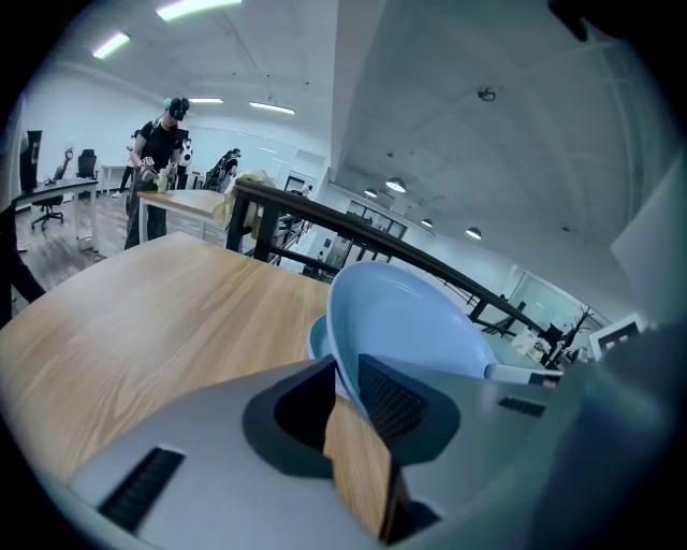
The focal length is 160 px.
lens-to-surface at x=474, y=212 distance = 442 cm.
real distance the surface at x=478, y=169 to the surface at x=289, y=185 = 499 cm.
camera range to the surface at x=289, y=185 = 435 cm.
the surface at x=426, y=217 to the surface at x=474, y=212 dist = 202 cm.
